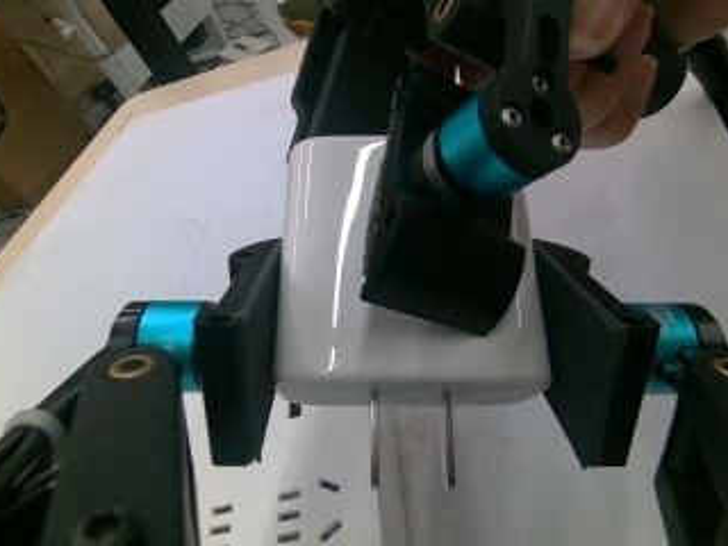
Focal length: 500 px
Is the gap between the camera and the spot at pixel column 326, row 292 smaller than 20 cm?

yes

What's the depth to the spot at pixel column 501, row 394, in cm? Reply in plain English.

The distance between the lens and the spot at pixel column 501, row 394 is 8.9 cm.

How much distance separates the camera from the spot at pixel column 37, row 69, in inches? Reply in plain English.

The spot at pixel column 37, row 69 is at a depth of 86.0 in.

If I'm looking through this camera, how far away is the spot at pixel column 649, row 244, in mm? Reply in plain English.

The camera sees the spot at pixel column 649, row 244 at a depth of 211 mm.

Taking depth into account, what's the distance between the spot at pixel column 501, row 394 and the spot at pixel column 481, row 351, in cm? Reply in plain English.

The actual distance between the spot at pixel column 501, row 394 and the spot at pixel column 481, row 351 is close to 1.0 cm.

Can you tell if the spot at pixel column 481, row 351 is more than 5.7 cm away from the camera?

yes

